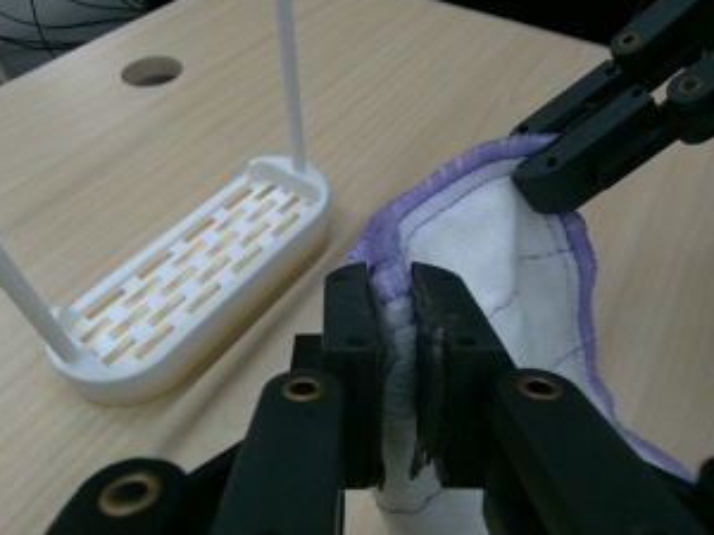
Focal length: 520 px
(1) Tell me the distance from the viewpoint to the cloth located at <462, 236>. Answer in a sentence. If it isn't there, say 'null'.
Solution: Measured from the camera, the cloth located at <462, 236> is 11.7 cm away.
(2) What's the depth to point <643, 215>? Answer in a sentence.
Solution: Point <643, 215> is at a depth of 31.9 cm.
